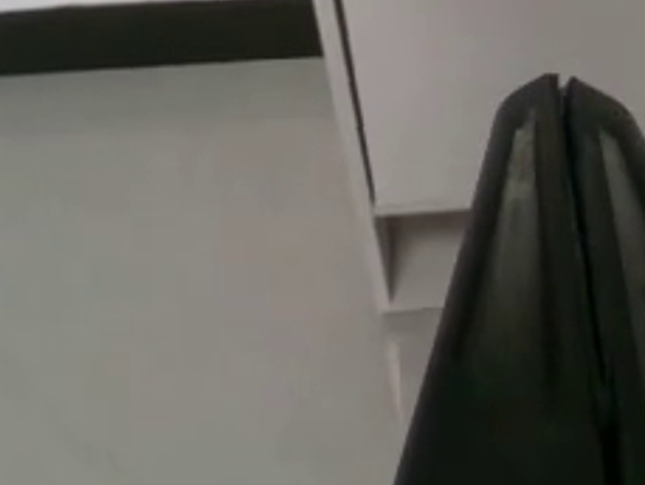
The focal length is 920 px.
Operator: From the camera, how far is the surface at column 46, row 86?
[1] 77.8 cm
[2] 242.5 cm
[3] 137.3 cm
Robot: [1]
Operator: Need depth of the surface at column 215, row 297 from the camera.
[1] 67.1 cm
[2] 24.8 cm
[3] 110.6 cm
[4] 40.8 cm
Robot: [1]
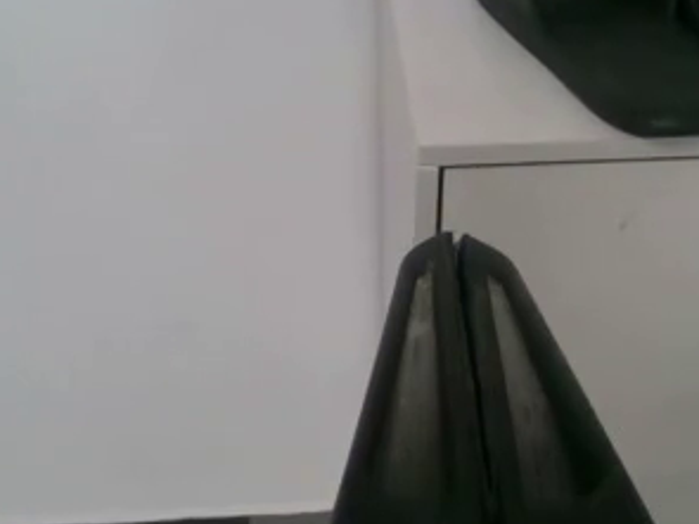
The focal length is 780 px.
Operator: From the camera, how far is the surface at column 178, row 27?
[1] 158.9 cm
[2] 32.1 cm
[3] 54.7 cm
[4] 93.3 cm
Robot: [3]
Operator: Need depth of the surface at column 636, row 136 from the camera.
[1] 12.4 cm
[2] 29.5 cm
[3] 19.2 cm
Robot: [2]
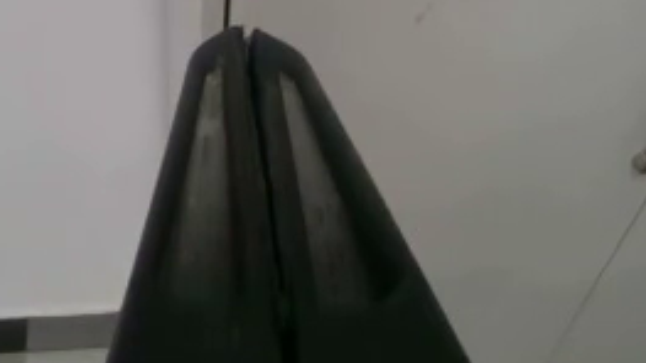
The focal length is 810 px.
Operator: From the camera, how far is the surface at column 126, row 214?
[1] 78.3 cm
[2] 42.9 cm
[3] 23.5 cm
Robot: [1]
Operator: Need depth of the surface at column 595, row 116 from the camera.
[1] 61.8 cm
[2] 40.5 cm
[3] 144.0 cm
[4] 94.4 cm
Robot: [2]
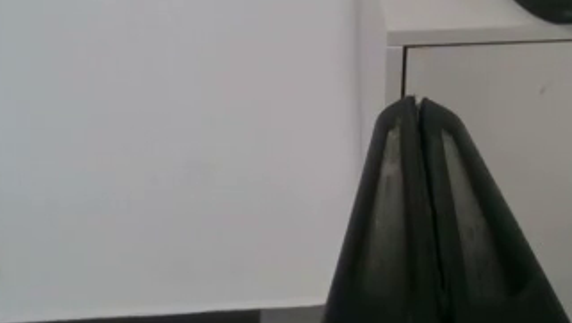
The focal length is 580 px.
Operator: From the camera, how far is the surface at column 154, row 229?
[1] 20.4 cm
[2] 40.6 cm
[3] 80.4 cm
[4] 159.6 cm
Robot: [3]
Operator: Need depth of the surface at column 275, row 279 from the camera.
[1] 24.9 cm
[2] 46.8 cm
[3] 87.9 cm
[4] 13.2 cm
Robot: [3]
